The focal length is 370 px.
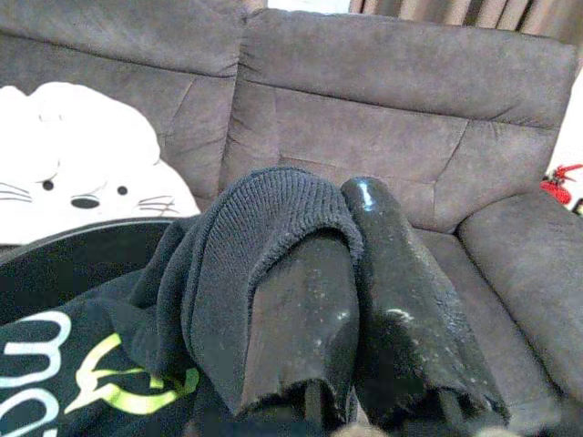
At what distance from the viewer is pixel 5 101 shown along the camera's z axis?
0.739 meters

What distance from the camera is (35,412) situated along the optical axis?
0.174 meters

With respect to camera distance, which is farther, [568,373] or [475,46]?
[475,46]

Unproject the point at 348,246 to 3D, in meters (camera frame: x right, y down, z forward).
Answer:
(0.010, 0.006, 0.067)

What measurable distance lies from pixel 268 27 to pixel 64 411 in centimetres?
96.0

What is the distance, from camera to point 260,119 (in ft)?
3.142

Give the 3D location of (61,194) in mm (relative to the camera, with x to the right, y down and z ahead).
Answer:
(-400, -37, 638)

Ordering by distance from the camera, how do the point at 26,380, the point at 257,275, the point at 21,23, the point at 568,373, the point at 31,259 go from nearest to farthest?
the point at 257,275 < the point at 26,380 < the point at 31,259 < the point at 568,373 < the point at 21,23

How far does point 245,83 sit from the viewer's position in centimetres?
96.3

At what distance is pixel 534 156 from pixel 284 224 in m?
1.109

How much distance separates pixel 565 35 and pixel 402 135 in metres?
0.673

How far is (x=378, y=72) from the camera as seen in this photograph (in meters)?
0.933

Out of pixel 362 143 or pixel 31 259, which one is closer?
pixel 31 259

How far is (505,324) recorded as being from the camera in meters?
0.745

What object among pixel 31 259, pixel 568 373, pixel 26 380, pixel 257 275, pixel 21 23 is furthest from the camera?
pixel 21 23

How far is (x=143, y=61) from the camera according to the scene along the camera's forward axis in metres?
0.919

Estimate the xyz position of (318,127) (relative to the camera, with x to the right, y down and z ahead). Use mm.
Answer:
(65, -225, 948)

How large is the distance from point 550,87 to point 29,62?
4.269 feet

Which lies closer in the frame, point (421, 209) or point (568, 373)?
point (568, 373)

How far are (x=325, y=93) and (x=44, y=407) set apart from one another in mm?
893

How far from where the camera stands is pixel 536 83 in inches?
36.72

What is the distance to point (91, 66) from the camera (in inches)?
35.92

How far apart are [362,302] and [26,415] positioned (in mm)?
194
